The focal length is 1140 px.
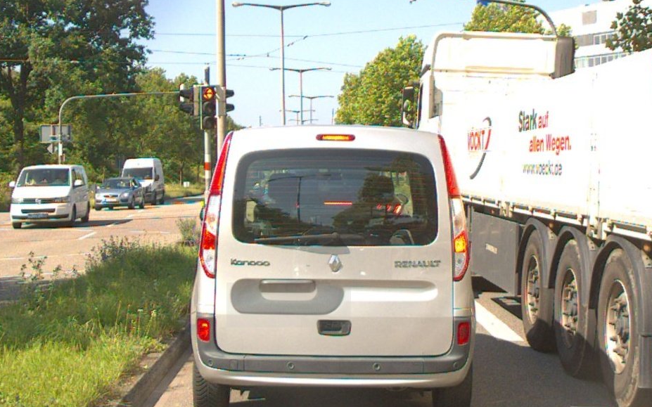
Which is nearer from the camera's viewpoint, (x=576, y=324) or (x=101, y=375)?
(x=101, y=375)

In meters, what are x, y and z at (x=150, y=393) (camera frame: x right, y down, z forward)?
(-1.19, 1.23, 7.73)

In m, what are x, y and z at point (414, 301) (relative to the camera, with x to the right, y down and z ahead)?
(0.52, 0.55, 6.72)

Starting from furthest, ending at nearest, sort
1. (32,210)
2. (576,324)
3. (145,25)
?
1. (145,25)
2. (32,210)
3. (576,324)

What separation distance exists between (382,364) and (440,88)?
11717 mm

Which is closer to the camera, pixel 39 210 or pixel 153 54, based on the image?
pixel 39 210

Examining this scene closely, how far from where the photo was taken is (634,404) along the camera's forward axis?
24.1ft

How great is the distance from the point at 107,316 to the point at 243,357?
3318mm

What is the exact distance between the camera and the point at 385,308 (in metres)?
6.65

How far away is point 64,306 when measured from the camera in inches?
429

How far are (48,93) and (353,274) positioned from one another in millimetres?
63736

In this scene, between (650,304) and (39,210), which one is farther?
(39,210)

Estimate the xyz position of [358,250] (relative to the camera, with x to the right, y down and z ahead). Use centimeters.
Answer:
(19, 26, 668)

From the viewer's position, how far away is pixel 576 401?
304 inches

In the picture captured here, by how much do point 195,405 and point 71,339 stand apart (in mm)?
1450

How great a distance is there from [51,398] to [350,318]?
1.75 metres

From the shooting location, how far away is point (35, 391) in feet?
20.6

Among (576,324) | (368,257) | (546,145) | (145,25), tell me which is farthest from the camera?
(145,25)

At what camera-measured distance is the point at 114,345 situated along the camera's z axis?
8029 mm

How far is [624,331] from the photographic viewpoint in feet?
25.4

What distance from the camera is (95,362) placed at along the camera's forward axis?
288 inches

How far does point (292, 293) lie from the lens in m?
6.73

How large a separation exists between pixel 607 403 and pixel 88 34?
70.3 meters
